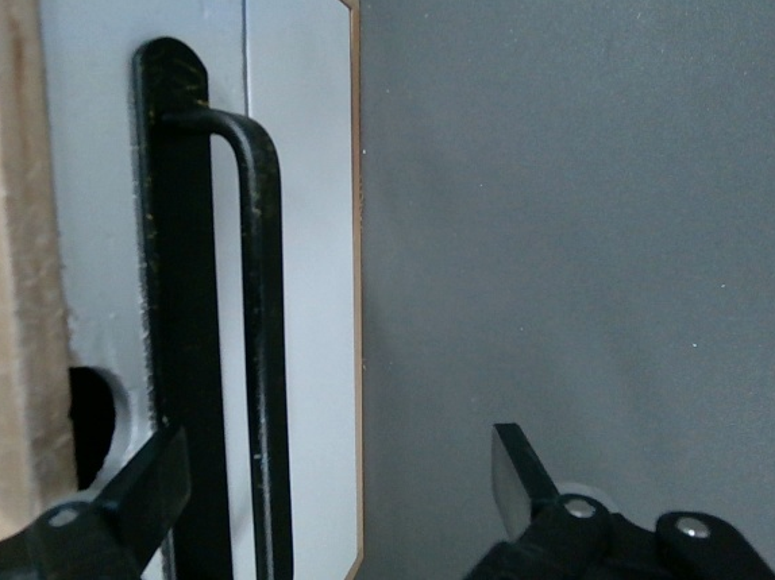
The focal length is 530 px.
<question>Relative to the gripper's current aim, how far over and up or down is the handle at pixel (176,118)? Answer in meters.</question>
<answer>left 0.047m; up 0.105m</answer>
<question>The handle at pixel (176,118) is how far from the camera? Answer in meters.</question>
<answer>0.150m</answer>
